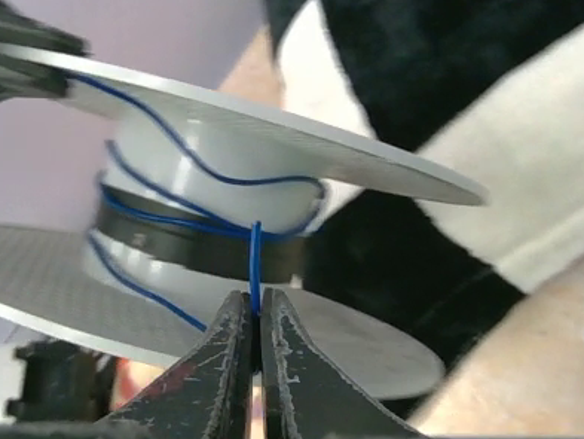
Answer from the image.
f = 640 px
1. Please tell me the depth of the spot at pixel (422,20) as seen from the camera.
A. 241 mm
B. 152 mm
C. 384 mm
C. 384 mm
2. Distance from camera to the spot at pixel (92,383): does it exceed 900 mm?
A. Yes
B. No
B. No
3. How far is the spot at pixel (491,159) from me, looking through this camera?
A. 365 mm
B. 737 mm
A. 365 mm
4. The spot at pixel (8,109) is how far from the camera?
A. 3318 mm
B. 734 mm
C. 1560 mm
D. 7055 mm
B. 734 mm
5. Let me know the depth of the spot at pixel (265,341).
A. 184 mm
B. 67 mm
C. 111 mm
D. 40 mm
C. 111 mm
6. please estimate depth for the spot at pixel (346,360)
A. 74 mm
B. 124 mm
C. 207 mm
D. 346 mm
C. 207 mm
